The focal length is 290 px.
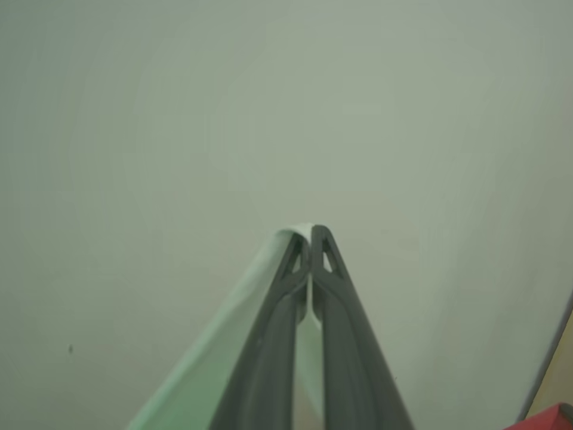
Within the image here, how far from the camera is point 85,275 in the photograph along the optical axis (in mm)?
325

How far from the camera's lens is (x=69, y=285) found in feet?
1.05

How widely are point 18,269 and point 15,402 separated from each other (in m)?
0.16

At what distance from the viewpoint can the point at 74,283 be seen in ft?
1.05

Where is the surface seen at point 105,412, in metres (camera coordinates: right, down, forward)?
(-0.228, 0.249, 0.355)

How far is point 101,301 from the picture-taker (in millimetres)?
336

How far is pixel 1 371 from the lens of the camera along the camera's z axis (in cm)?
30.1

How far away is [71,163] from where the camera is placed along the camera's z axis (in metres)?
0.30

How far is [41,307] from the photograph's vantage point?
1.023 ft

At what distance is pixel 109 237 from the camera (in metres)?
0.33

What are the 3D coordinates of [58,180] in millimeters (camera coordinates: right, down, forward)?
(-229, -35, 300)

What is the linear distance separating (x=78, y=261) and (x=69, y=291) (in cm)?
3.6

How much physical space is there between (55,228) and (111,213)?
0.05 m

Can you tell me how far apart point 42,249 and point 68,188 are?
0.226 ft

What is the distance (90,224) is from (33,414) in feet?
0.76

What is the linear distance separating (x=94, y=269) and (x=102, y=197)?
0.267 feet

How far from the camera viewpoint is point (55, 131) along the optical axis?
29.9cm

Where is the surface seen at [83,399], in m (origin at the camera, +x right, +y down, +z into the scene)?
(-0.245, 0.223, 0.342)
